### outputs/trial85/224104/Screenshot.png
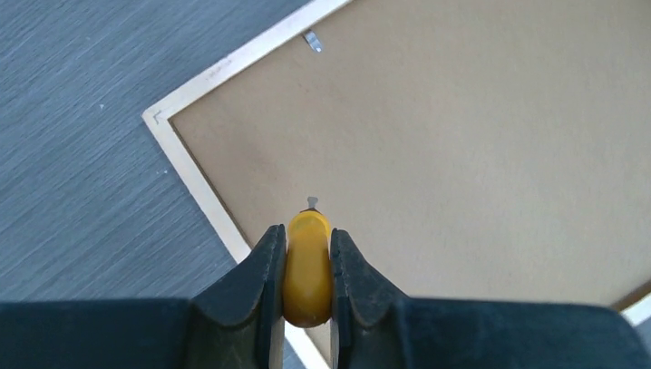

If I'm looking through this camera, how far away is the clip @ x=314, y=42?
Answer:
approximately 29.7cm
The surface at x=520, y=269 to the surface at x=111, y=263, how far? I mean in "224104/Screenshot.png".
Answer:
approximately 31.9cm
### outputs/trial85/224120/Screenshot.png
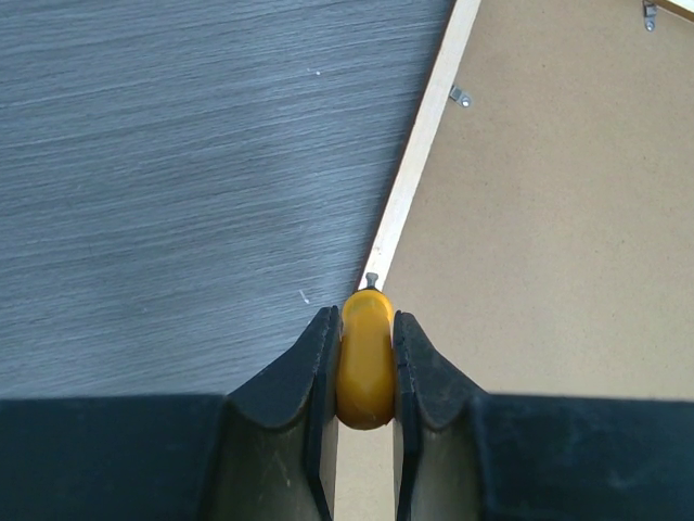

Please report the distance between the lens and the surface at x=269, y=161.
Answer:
approximately 30.4cm
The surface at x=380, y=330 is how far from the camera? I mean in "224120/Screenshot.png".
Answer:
approximately 12.7cm
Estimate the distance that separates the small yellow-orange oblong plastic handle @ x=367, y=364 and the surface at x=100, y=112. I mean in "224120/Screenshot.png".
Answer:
approximately 26.4cm
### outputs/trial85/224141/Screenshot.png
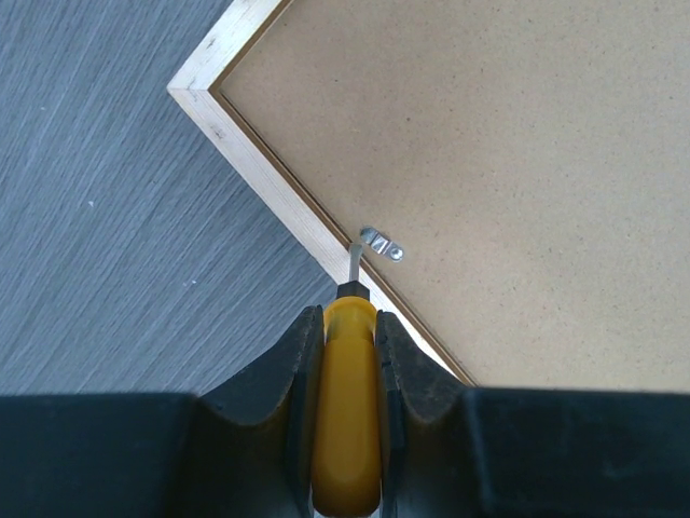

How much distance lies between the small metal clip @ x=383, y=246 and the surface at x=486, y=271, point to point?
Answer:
approximately 4.8cm
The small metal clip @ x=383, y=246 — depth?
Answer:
approximately 21.7cm
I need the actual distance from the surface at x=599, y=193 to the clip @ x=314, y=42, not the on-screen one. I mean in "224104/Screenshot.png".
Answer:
approximately 24.8cm
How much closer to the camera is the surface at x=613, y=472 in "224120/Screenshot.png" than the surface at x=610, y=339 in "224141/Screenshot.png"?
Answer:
17.4cm
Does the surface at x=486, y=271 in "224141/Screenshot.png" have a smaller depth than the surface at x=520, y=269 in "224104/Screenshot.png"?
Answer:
yes
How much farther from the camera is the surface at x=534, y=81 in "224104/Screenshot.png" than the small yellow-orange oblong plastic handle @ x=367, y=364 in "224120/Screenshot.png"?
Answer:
18.8cm
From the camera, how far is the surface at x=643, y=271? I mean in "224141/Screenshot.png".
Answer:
approximately 19.1cm
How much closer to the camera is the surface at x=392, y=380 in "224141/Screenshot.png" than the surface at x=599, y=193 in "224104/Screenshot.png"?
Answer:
21.8cm
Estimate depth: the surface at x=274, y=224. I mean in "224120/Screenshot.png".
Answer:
approximately 30.6cm
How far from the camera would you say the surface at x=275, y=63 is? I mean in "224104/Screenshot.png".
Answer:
approximately 29.6cm
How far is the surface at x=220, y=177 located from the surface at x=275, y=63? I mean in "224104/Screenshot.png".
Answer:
approximately 9.6cm
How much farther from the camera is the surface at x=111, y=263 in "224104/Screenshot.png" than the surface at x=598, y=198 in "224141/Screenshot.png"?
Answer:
11.4cm
